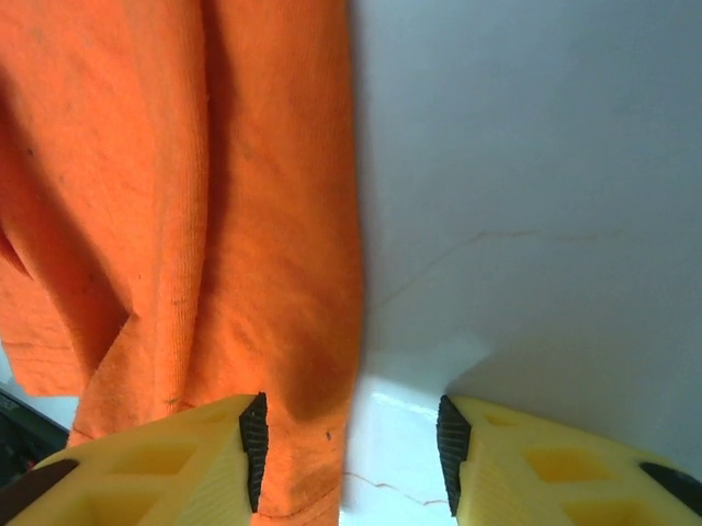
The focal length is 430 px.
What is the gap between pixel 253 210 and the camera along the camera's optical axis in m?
0.093

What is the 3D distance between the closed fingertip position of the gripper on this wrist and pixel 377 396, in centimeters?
0.8

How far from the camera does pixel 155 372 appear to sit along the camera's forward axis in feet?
0.422

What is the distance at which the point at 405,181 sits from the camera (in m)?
0.073

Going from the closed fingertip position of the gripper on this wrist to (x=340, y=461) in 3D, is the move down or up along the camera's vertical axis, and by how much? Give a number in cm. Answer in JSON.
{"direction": "down", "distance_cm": 2.0}

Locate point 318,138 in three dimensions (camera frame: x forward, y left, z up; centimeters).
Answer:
(7.7, 0.5, 2.2)

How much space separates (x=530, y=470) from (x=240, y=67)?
8.3cm

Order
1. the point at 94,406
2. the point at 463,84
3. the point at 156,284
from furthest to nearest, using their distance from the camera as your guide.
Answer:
the point at 94,406 > the point at 156,284 > the point at 463,84

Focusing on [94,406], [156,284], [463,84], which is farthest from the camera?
[94,406]

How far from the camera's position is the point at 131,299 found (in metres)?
0.142

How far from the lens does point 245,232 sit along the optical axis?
9.7 cm

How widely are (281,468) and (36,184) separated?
0.390 feet

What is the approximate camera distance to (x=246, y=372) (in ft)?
0.370

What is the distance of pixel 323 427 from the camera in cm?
10.7

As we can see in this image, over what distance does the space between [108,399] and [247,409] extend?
0.099 metres

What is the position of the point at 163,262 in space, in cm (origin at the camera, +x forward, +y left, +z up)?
(10.6, 4.6, 0.0)

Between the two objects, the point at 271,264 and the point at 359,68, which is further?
the point at 271,264

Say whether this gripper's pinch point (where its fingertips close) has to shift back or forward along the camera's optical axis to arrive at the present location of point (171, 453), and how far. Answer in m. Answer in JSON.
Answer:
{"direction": "back", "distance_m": 0.022}

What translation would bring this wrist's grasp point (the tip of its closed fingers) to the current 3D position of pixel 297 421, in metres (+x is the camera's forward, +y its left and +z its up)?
(0.012, 0.014, -0.005)

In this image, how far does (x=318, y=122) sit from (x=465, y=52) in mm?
27

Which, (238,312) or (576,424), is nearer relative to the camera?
(576,424)

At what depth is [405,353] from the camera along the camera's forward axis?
0.294 feet

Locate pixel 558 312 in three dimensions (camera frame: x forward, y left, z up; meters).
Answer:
(0.069, -0.034, -0.008)

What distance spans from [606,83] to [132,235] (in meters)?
0.121

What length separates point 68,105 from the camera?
4.56 inches

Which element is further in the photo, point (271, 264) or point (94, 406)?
point (94, 406)
